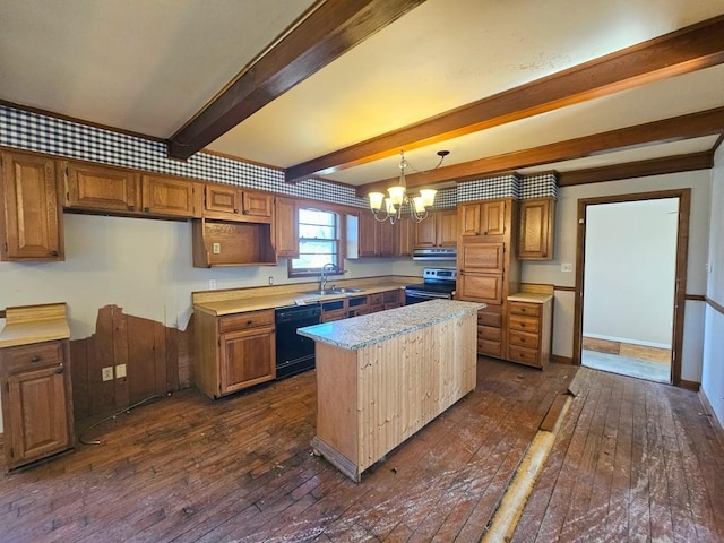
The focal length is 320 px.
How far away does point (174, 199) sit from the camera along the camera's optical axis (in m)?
3.11

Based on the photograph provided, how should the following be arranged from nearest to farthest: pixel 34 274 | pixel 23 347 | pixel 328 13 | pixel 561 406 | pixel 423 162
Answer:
1. pixel 328 13
2. pixel 23 347
3. pixel 34 274
4. pixel 561 406
5. pixel 423 162

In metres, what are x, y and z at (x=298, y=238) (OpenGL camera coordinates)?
(-0.84, 0.44, -4.16)

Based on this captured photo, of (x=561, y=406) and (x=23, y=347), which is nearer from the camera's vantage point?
(x=23, y=347)

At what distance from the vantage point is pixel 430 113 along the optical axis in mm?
2469

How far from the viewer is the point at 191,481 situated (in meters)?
2.08

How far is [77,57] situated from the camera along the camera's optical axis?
1758mm

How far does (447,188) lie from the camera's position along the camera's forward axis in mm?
5125

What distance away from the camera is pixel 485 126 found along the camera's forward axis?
91.7 inches

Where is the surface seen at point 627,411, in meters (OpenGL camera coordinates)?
(2.51, -1.32, -3.01)

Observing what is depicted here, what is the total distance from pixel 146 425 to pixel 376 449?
6.63 feet

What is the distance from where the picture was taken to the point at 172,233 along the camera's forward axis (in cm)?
329

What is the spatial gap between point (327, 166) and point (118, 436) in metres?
3.10

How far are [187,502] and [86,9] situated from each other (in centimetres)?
260

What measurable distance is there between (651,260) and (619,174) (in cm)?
230

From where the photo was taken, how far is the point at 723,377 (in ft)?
8.45

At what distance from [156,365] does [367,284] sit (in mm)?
3175

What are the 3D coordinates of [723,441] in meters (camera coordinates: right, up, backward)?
(2.77, -1.30, -2.44)

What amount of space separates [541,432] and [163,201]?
3943 millimetres

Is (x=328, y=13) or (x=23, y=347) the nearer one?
(x=328, y=13)

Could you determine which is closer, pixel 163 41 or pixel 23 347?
pixel 163 41

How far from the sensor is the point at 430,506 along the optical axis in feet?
6.11

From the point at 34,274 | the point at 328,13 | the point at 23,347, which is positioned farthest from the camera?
the point at 34,274
